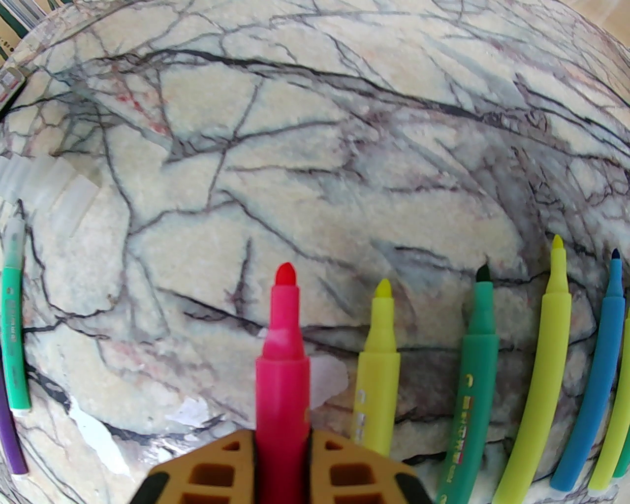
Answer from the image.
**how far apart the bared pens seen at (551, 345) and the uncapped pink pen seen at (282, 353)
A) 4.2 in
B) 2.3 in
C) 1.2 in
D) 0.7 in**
A

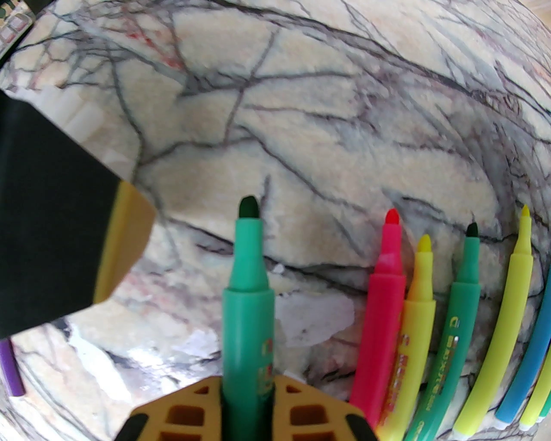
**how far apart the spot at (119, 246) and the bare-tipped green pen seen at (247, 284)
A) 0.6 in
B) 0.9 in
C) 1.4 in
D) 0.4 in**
C

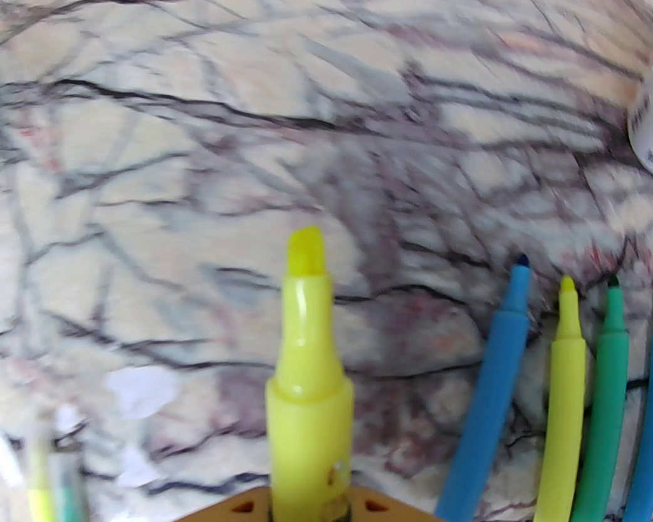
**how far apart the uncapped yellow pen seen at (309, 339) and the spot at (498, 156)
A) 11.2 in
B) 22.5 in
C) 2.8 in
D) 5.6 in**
D

